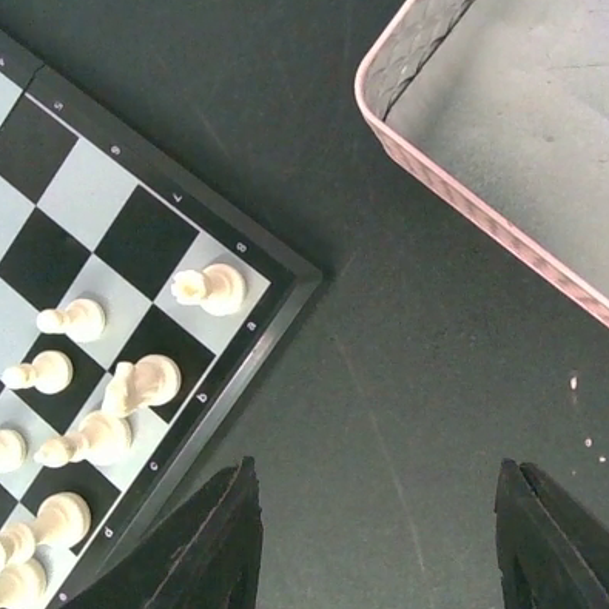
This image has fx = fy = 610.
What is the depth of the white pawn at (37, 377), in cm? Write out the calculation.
True size ~ 2.2 cm
Edges: (12, 389), (69, 363)
Size in pixels = sqrt((69 - 12)**2 + (389 - 363)**2) = 63 px
Depth = focal length * true size / size in pixels = 610 * 2.2 / 63 = 21.3 cm
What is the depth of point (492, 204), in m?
0.210
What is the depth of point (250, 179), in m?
0.231
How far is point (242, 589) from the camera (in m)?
0.084
